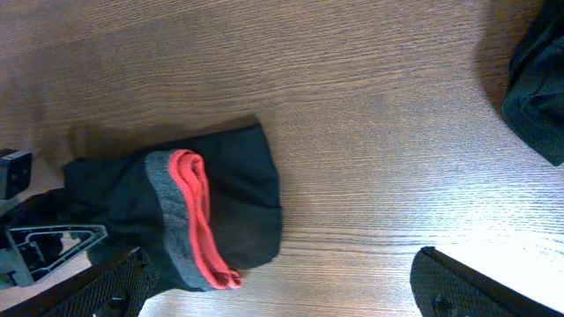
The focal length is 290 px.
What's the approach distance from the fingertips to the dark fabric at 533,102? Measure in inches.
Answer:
6.1 inches
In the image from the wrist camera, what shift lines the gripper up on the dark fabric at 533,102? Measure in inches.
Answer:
right 8.0 inches and up 0.7 inches
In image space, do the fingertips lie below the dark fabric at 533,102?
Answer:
yes
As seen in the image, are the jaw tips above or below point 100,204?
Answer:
below
